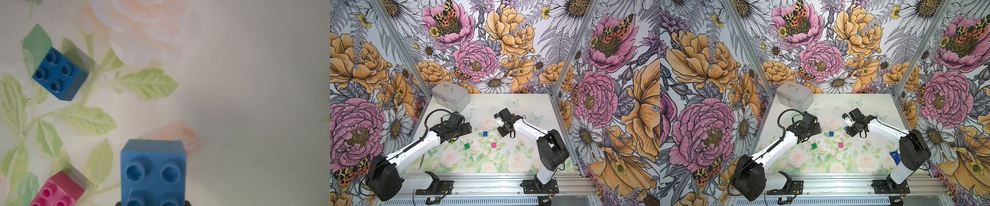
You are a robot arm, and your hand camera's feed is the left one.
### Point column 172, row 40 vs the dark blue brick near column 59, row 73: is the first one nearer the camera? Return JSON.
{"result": false}

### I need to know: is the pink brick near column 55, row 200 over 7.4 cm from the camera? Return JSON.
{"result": true}

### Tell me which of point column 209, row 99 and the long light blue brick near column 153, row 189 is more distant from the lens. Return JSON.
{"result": "point column 209, row 99"}

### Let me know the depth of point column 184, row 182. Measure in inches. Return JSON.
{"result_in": 3.2}

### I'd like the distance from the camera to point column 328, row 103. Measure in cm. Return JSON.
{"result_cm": 17.6}

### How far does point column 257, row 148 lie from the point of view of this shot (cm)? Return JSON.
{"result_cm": 17.1}

